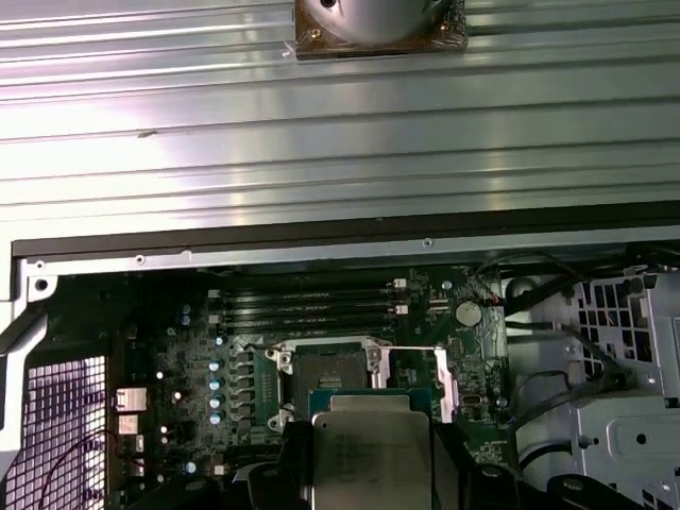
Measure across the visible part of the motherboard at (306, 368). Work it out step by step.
Real size ~ 30.4 cm
Endpoints: (125, 378), (507, 358)
Size in pixels = sqrt((507 - 125)**2 + (378 - 358)**2) = 383 px
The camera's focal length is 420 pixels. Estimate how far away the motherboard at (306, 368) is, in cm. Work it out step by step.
Distance = focal length * real size / size in pixels = 420 * 30.4 / 383 = 33.3 cm
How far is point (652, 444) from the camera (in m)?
0.247
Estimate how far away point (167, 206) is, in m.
0.390
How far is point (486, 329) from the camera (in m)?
0.338
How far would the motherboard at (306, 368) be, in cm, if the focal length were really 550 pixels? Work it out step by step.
Distance = focal length * real size / size in pixels = 550 * 30.4 / 383 = 43.7 cm
